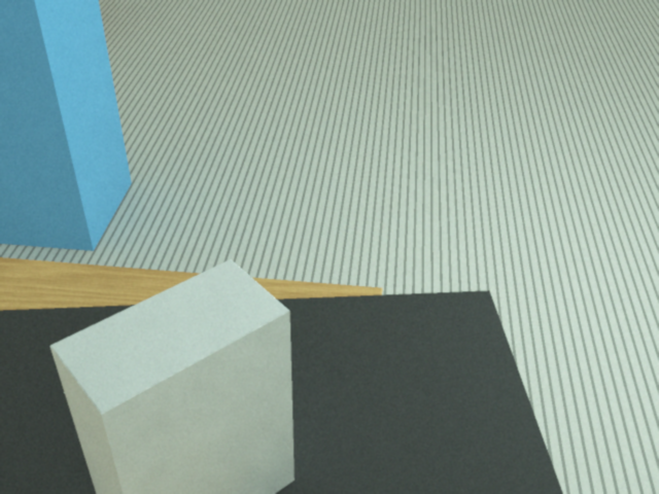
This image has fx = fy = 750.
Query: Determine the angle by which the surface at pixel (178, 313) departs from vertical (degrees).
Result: 90°
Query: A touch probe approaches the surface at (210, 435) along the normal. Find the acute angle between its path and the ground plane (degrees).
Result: 0°
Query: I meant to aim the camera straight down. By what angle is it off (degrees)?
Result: 51°
